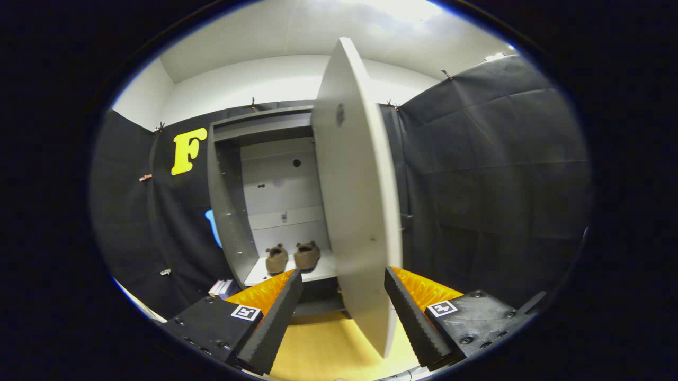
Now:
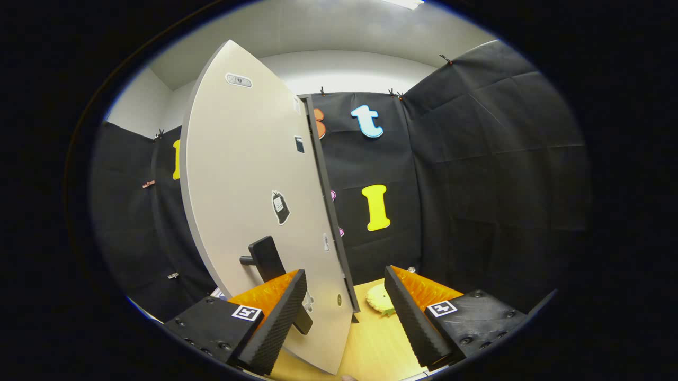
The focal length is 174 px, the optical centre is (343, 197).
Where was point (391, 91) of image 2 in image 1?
[389, 101]
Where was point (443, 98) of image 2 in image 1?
[438, 112]
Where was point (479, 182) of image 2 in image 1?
[465, 192]
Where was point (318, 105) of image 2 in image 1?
hidden
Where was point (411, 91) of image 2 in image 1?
[408, 103]
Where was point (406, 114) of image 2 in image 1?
[401, 125]
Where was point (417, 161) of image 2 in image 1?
[408, 170]
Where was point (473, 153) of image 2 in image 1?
[461, 166]
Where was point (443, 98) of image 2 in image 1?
[438, 113]
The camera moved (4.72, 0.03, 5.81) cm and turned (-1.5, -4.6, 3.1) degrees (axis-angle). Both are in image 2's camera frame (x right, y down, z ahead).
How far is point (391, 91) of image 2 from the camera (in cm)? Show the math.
Same point in image 1: (389, 101)
Lens distortion: too large to triangulate
Estimated depth ~ 114.4 cm
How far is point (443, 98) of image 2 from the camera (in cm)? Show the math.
Same point in image 1: (438, 113)
Lens distortion: too large to triangulate
Estimated depth ~ 74.0 cm
